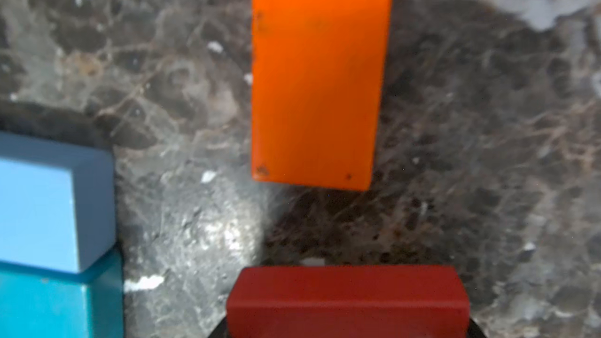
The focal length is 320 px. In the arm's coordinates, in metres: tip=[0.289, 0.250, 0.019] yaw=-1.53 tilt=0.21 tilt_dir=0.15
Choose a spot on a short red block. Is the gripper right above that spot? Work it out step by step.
Short red block: pixel (363, 329)
Where the gripper would land: (346, 326)
Gap right in the picture ≈ 0.004 m
Gap up in the picture ≈ 0.012 m
Picture right, in the arm's axes = (cos(yaw), sin(yaw)) = (cos(-1.53), sin(-1.53)) = (0.041, -0.999)
Picture up, in the arm's axes = (-sin(yaw), cos(yaw)) = (0.999, 0.041)
Move = gap right × picture right + gap up × picture up = 0.004 × (0.041, -0.999) + 0.012 × (0.999, 0.041) = (0.012, -0.004) m
Goal = tip + move = (0.289, 0.250) + (0.012, -0.004) = (0.301, 0.246) m
Distance to move = √(0.012² + (-0.004)²) = 0.013 m
Lined up (within 0.02 m)? 0.013 < 0.02, so yes
